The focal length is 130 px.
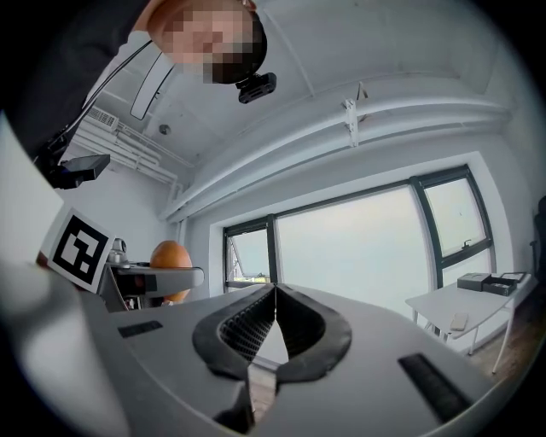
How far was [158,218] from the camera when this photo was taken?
1.89 m

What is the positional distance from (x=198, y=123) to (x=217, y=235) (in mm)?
1787

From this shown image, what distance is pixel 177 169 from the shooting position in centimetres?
215.2

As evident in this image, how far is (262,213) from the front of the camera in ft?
5.08

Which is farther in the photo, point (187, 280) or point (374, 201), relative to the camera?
point (374, 201)

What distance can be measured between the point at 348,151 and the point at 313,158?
31.8cm

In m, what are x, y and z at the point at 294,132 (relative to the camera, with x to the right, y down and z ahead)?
(0.135, -0.572, 0.754)

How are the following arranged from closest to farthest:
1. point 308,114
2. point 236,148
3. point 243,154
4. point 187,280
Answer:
point 187,280 → point 243,154 → point 308,114 → point 236,148

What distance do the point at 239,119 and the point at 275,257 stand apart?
6.628ft

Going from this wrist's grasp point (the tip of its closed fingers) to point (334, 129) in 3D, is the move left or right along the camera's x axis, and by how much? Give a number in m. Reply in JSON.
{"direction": "right", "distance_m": 0.444}

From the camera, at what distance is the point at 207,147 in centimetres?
202.8

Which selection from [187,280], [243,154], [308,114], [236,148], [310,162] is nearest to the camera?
[187,280]

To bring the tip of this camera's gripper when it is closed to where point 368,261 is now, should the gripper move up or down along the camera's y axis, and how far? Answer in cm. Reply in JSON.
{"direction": "down", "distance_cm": 35.3}

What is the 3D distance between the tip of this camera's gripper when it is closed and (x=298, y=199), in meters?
1.19

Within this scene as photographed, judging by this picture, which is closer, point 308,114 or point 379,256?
point 379,256

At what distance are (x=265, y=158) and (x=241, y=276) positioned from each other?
177.8 cm

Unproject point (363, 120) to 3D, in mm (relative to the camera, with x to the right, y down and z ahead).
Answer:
(643, -709, 683)

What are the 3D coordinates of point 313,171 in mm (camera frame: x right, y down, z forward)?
(372, -458, 1157)

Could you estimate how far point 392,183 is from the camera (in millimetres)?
987

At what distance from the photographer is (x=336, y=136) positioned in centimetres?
78.9

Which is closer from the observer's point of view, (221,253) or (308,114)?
(308,114)

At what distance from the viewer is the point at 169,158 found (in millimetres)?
2010

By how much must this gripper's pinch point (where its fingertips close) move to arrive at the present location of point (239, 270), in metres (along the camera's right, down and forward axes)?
(-0.567, 0.794, 1.890)

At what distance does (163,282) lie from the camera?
4.27 inches

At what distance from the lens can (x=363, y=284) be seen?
1.02m

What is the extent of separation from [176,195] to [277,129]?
216.4 centimetres

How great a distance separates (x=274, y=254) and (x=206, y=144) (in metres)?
2.18
